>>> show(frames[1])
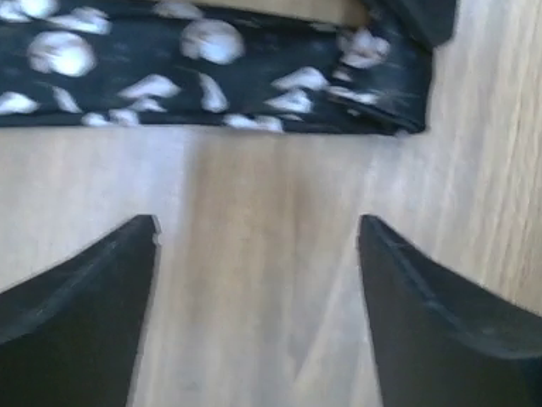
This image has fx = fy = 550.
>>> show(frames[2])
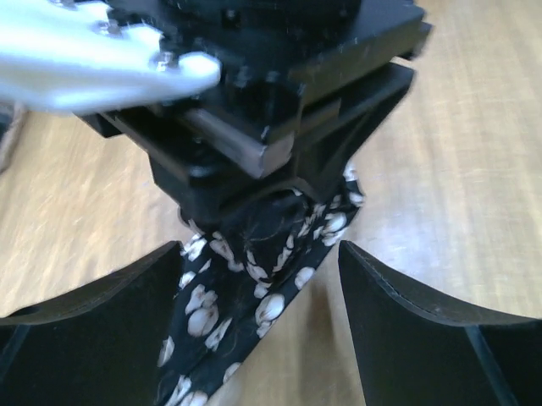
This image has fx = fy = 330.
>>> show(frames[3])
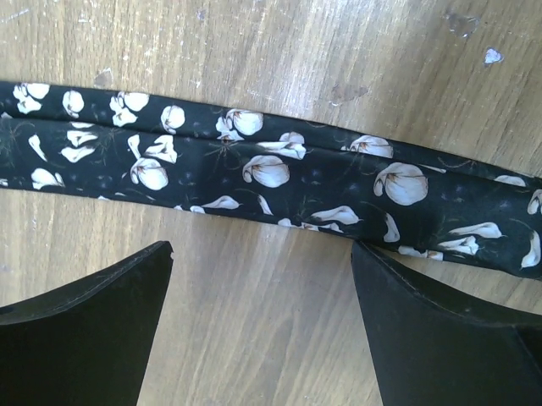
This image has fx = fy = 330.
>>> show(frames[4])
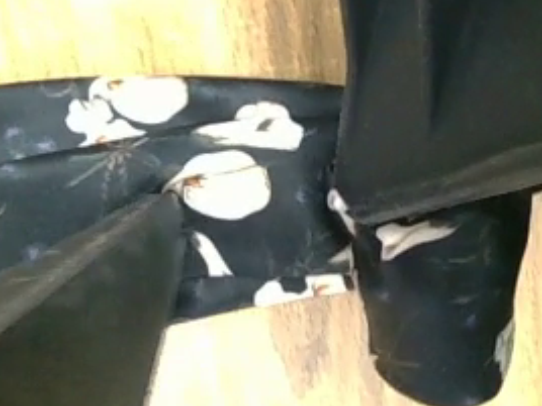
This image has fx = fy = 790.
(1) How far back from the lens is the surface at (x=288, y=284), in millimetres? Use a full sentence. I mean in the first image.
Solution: From the lens, the surface at (x=288, y=284) is about 218 mm away.
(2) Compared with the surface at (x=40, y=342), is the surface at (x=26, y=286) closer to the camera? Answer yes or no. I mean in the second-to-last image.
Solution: No
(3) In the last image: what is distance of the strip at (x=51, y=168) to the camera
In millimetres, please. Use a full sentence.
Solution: The depth of the strip at (x=51, y=168) is 156 mm.
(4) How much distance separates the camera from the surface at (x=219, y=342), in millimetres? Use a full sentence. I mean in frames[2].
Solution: The surface at (x=219, y=342) has a depth from the camera of 161 mm.
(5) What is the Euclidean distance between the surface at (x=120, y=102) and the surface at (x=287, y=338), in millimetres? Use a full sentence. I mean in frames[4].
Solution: The Euclidean distance from the surface at (x=120, y=102) to the surface at (x=287, y=338) measures 62 mm.
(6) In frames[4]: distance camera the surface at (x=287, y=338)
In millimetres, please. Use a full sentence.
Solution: The depth of the surface at (x=287, y=338) is 177 mm.
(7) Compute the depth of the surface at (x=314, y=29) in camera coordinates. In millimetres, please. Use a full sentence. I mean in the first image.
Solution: The camera sees the surface at (x=314, y=29) at a depth of 193 mm.
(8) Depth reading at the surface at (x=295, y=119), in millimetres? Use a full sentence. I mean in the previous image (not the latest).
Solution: Seen from the camera, the surface at (x=295, y=119) lies at a depth of 140 mm.
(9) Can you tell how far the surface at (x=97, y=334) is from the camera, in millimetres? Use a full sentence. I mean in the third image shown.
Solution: From where the picture was taken, the surface at (x=97, y=334) is about 91 mm away.
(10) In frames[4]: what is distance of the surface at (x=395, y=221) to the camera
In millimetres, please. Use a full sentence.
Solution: The depth of the surface at (x=395, y=221) is 137 mm.
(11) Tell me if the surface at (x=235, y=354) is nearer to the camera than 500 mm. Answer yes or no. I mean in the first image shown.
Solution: Yes
